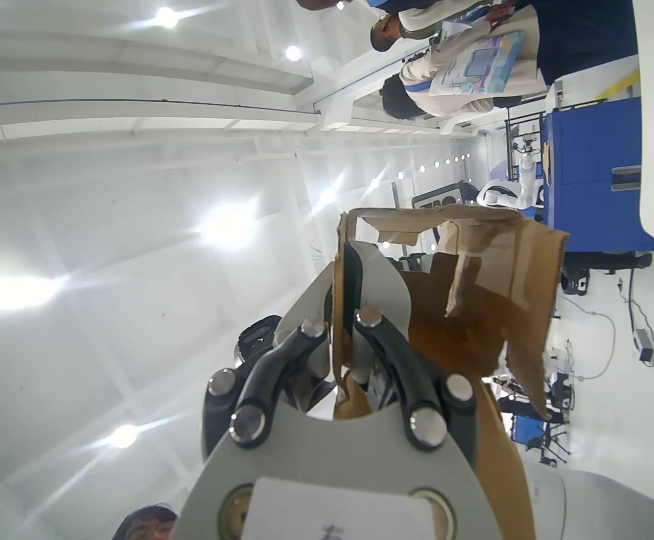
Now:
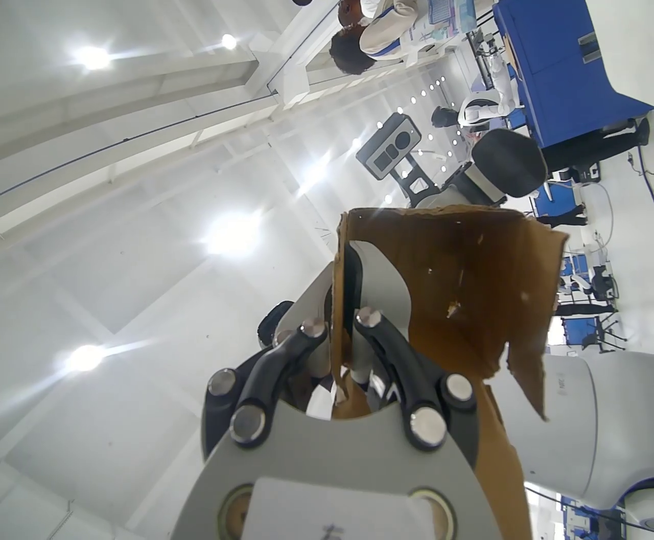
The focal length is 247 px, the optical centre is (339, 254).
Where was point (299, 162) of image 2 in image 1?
[316, 181]
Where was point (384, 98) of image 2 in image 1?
[412, 153]
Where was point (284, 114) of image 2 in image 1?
[319, 134]
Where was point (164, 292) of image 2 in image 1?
[140, 256]
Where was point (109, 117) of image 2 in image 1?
[157, 73]
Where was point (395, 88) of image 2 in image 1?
[424, 148]
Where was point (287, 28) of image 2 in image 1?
[350, 63]
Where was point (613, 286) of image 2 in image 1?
[570, 397]
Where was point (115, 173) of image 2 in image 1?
[140, 126]
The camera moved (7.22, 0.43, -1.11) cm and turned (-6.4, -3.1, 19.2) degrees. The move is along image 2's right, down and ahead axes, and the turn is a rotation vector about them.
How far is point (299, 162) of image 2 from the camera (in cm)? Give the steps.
Same point in image 1: (316, 181)
Lens distortion: small
Without the rotation = (316, 181) rotated by (6.4, 3.1, -19.2) degrees = (300, 161)
Shift in x = 300 − 299 = 1 px, too small to triangulate
Depth ≈ 500.7 cm
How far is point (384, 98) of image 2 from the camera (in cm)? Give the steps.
Same point in image 1: (412, 153)
Lens distortion: small
Without the rotation = (412, 153) rotated by (6.4, 3.1, -19.2) degrees = (386, 95)
Shift in y = 95 − 98 = -3 px, too small to triangulate
Depth ≈ 651.8 cm
